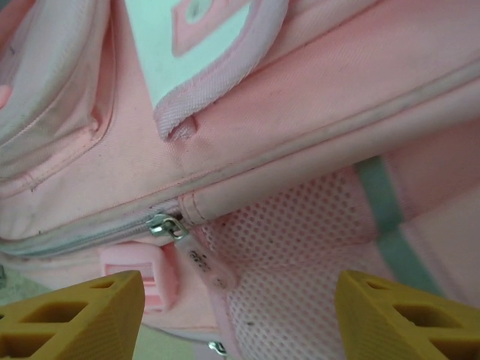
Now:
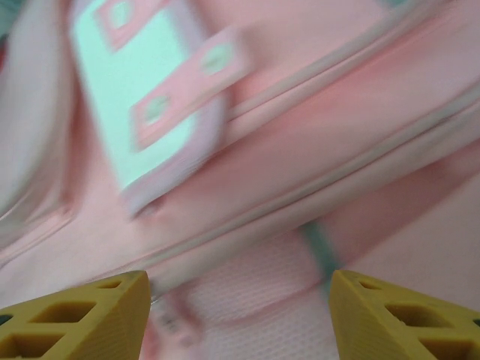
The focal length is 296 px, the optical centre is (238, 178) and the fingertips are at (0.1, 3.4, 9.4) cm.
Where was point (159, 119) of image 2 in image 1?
[205, 14]
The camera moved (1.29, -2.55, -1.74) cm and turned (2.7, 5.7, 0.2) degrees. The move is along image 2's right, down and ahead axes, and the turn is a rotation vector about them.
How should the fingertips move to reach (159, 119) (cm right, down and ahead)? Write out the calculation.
In image 1: (205, 14)
Lens distortion: small
With the camera's turn undone = (205, 14) rotated by (-2.7, -5.7, -0.2) degrees = (175, 30)
Parallax in y = 30 - 119 = -89 px
Pixels from centre = 30 - 178 = -148 px
Depth = (focal length * move down - pixels from centre * move ahead) / parallax = (296 * (-2.55) - (-148) * (-1.74)) / (-89) = (-754.8 - 257.52) / (-89) = -1012.32 / (-89) = 11.4 cm
Right of the camera = (x - centre x) * depth / focal length = (159 - 238) * 11.4 / 296 = -3.0 cm
Down from the camera = (y - centre y) * depth / focal length = (119 - 178) * 11.4 / 296 = -2.3 cm
Offset = (right, down, depth) - fingertips = (-3.0, -2.3, 11.4) - (0.1, 3.4, 9.4) = (-3.1, -5.7, 2.0) cm
Would the fingertips close on that exact spot? no
